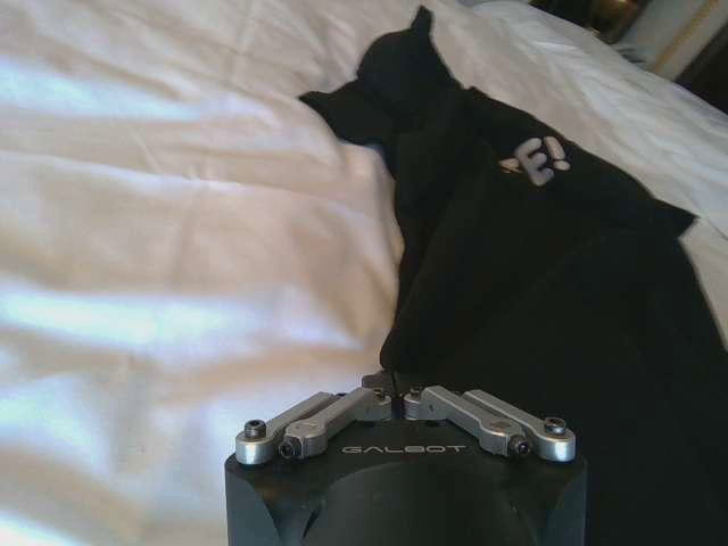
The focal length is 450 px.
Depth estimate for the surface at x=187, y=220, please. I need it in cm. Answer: I'd say 25.7cm.
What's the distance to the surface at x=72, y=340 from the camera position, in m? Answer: The depth is 0.189m.
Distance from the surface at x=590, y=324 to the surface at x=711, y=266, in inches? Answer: Close to 14.3in.
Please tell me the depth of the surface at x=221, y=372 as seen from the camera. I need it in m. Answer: That's 0.205m.
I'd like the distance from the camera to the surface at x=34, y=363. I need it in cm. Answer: It's 17.8cm away.
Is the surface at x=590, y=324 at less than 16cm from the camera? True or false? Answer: false
